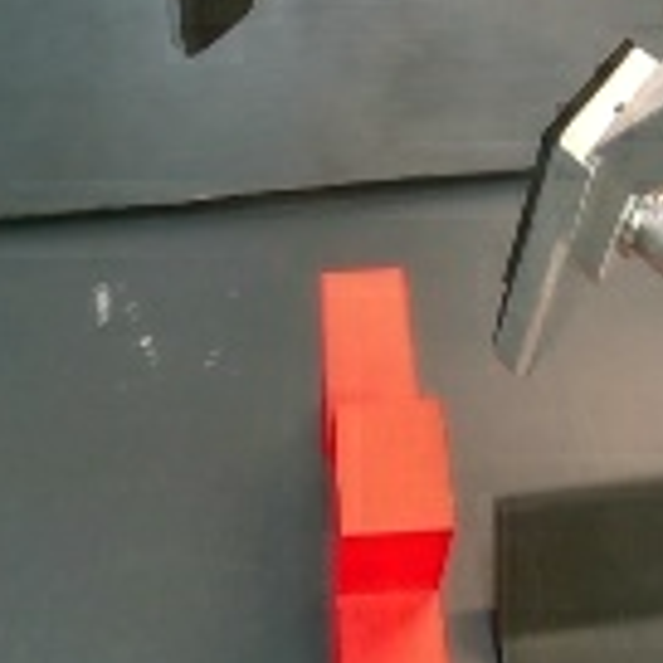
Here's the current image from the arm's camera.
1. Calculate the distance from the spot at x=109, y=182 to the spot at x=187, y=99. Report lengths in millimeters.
49 millimeters
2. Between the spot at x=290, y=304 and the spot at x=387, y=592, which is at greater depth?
the spot at x=290, y=304
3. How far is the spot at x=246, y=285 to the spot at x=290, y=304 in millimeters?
23 millimeters
